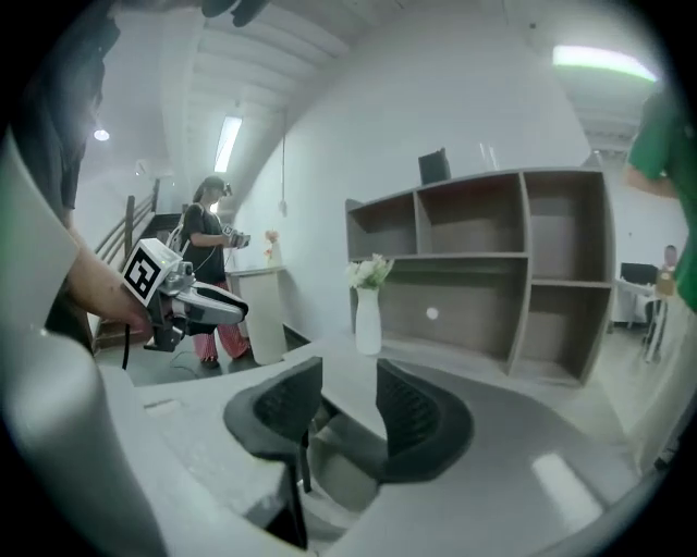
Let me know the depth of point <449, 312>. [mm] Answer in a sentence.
The picture puts point <449, 312> at a depth of 566 mm.

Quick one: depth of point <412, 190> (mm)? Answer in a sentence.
The camera is separated from point <412, 190> by 477 mm.

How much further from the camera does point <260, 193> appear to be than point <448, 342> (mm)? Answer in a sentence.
The extra depth of point <260, 193> over point <448, 342> is 1433 mm.

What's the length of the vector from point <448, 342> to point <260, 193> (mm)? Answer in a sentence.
A string stretched from point <448, 342> to point <260, 193> would measure 2610 mm.

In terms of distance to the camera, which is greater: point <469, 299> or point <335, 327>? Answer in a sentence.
Measured from the camera, the farther of point <469, 299> and point <335, 327> is point <335, 327>.

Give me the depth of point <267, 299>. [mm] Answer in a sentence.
Seen from the camera, point <267, 299> lies at a depth of 1124 mm.

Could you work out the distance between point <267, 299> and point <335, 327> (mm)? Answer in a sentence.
The real-world distance between point <267, 299> and point <335, 327> is approximately 540 mm.

